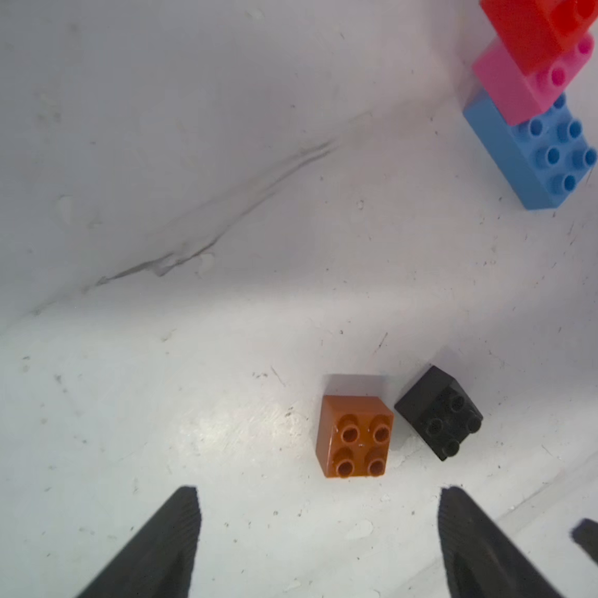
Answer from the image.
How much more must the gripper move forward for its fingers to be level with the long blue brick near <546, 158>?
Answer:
4.4 in
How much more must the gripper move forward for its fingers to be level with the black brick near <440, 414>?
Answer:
2.9 in
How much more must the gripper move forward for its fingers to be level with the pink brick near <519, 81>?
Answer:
3.9 in
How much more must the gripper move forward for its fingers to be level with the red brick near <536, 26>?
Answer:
3.4 in
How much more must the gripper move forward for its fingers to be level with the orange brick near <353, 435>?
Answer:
2.4 in
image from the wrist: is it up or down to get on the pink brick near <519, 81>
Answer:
up
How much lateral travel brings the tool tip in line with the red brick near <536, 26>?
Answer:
right: 2.9 in
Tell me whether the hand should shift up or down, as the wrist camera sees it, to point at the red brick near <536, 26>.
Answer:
up
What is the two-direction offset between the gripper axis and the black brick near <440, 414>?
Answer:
right: 2.3 in, down: 1.5 in
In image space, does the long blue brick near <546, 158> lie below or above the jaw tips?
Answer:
above
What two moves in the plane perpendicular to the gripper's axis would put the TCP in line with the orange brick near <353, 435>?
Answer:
right: 0.6 in, down: 1.5 in
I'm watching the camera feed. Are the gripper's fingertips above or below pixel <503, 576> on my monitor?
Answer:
above
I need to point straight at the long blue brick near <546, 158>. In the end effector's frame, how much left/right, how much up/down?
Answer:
right: 4.1 in, up: 2.9 in
